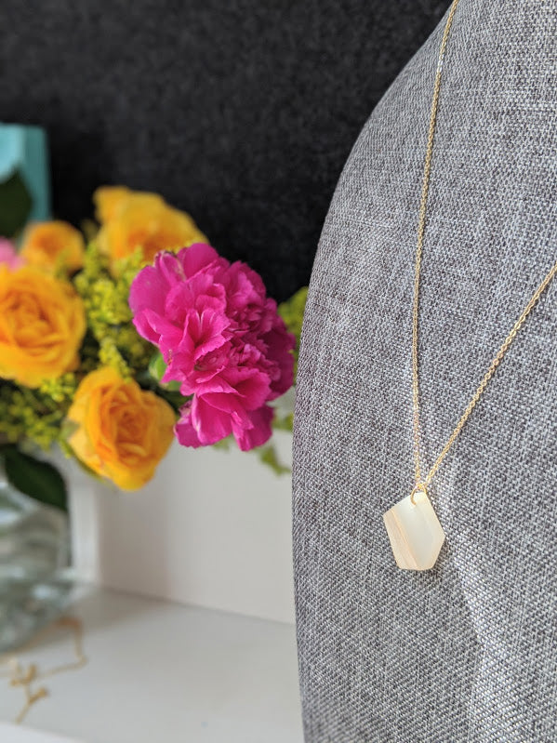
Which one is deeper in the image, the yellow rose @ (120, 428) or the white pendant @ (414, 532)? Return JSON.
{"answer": "yellow rose"}
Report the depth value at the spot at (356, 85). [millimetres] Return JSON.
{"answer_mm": 468}
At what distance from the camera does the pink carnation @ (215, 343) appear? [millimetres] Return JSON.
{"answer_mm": 385}
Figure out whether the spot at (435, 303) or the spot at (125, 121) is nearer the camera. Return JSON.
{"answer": "spot at (435, 303)"}
